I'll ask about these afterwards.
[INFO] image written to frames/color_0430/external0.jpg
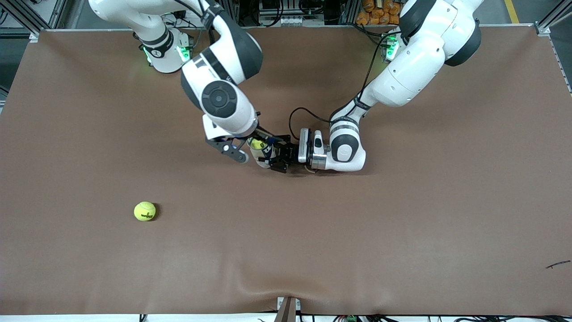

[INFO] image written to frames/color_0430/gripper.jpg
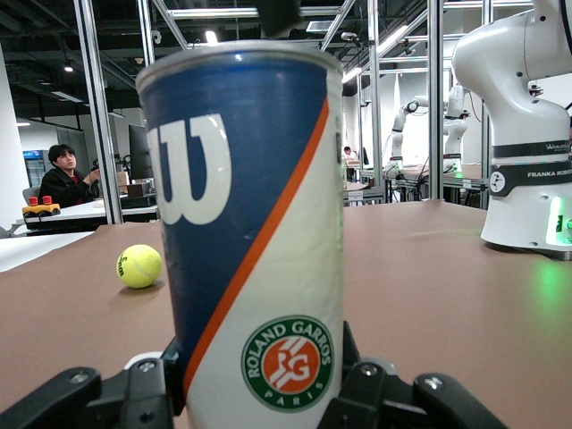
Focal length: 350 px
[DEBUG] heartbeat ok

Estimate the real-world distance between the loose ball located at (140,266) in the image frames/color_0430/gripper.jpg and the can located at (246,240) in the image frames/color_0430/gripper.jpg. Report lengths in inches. 19.0 inches
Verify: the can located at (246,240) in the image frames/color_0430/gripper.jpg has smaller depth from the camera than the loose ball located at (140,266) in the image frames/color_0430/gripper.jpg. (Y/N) Y
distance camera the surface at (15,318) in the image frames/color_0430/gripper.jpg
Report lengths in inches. 18.3 inches
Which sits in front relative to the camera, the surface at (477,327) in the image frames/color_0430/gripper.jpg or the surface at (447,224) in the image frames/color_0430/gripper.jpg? the surface at (477,327) in the image frames/color_0430/gripper.jpg
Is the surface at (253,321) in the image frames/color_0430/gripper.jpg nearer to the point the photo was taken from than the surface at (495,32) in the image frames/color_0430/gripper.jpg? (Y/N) Y
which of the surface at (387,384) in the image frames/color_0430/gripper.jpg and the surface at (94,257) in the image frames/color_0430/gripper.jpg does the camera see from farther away the surface at (94,257) in the image frames/color_0430/gripper.jpg
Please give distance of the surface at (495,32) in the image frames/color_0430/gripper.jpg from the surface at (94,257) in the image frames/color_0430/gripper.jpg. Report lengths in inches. 35.3 inches
